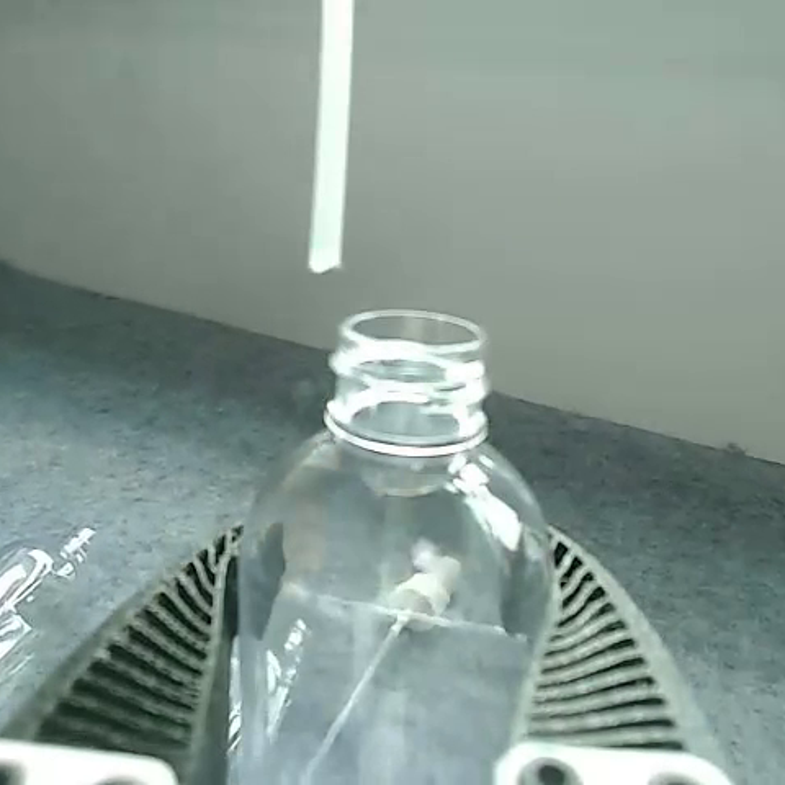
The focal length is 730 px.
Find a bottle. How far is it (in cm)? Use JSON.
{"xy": [398, 597], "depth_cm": 9.6}
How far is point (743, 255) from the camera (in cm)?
40.3
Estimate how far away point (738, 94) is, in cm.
37.4
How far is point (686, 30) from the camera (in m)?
0.373
